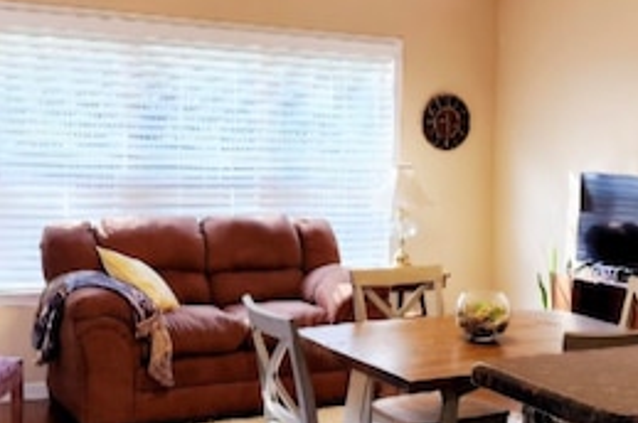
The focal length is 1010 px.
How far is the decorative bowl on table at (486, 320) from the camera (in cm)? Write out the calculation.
Opposite edges: (455, 317), (511, 317)
True size ≈ 19.4 cm
Size in pixels = 511 - 455 = 56 px
Depth = focal length · true size / size in pixels = 1010 · 19.4 / 56 = 349.9 cm
